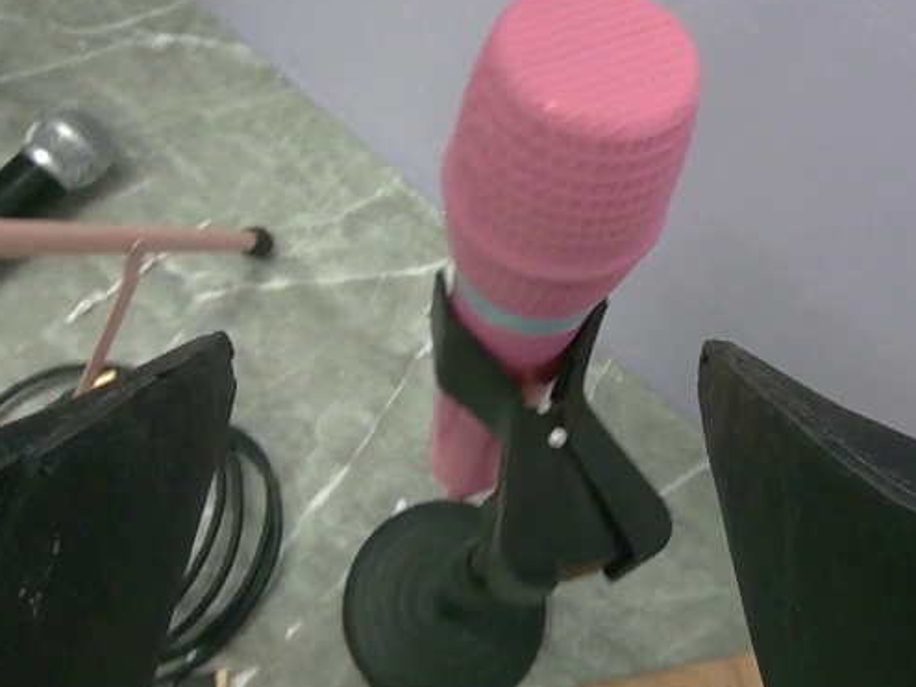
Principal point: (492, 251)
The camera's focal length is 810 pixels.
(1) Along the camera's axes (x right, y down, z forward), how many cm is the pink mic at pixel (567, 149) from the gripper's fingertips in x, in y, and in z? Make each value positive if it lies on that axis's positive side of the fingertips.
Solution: (1.7, -3.5, -2.5)
